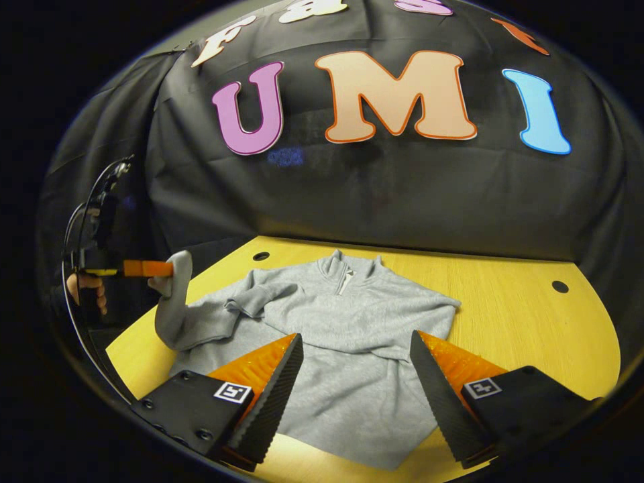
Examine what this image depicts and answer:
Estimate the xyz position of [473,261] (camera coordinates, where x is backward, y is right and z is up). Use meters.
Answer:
(-0.444, 0.379, -0.058)

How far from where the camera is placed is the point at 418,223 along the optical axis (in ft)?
1.681

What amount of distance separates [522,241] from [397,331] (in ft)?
1.464

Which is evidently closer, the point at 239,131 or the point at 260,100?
the point at 260,100

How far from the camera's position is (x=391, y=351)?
0.261 metres

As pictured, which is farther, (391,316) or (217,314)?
(217,314)

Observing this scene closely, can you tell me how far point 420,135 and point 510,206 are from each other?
301 millimetres

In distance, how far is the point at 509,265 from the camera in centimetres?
38.8

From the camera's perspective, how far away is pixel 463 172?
1.317 feet

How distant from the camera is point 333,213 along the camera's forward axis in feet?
2.002

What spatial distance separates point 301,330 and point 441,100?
634mm

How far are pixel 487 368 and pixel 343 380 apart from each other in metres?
0.214

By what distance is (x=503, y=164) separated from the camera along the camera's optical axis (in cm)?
34.1

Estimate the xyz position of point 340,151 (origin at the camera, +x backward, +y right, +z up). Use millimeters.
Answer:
(-508, 40, 261)

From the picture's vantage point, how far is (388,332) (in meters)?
0.295

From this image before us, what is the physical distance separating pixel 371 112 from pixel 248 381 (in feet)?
1.865

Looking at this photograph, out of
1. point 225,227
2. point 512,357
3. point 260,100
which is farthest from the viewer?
point 225,227

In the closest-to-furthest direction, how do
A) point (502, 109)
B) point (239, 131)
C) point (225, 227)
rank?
point (502, 109) < point (239, 131) < point (225, 227)

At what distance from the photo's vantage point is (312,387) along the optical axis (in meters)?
0.215

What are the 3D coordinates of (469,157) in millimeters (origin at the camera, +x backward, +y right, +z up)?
(-380, 332, 229)

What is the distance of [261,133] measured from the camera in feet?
1.730

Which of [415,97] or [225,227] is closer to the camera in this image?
[415,97]

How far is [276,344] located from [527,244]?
62.5 centimetres
